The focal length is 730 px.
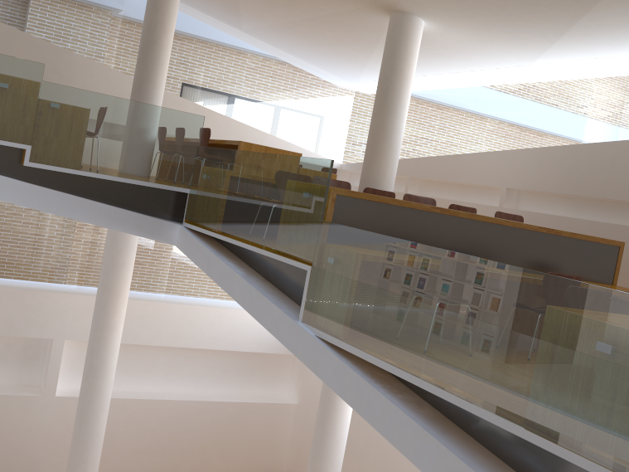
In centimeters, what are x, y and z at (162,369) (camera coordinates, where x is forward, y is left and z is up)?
(1285, 264, -232)

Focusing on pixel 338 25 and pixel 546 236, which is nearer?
pixel 546 236

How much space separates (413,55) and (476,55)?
4.15 feet

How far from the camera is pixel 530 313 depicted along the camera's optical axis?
368 cm

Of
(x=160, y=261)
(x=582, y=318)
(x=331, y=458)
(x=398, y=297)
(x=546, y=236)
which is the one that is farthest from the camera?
(x=160, y=261)

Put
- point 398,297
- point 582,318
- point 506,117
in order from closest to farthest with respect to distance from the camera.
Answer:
point 582,318, point 398,297, point 506,117

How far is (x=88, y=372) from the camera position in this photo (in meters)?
10.0

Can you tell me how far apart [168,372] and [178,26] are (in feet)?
19.4

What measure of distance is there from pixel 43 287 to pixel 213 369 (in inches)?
133

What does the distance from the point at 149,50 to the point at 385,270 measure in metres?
6.33

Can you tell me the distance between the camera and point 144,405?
1234 cm

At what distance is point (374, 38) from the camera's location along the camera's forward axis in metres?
10.2

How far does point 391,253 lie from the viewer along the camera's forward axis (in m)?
4.67

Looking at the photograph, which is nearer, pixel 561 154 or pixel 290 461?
pixel 561 154

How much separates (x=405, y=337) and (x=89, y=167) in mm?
3994

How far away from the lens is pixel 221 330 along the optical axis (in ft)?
42.0

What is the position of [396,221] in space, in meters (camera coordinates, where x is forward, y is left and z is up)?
(5.73, -0.64, 0.12)

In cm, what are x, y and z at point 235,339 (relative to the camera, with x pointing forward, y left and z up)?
(1293, 138, -182)

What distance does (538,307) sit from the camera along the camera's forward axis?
144 inches

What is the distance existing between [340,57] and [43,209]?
635 centimetres

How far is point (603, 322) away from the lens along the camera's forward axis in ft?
10.9

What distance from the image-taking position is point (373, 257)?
190 inches

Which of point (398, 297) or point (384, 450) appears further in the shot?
point (384, 450)
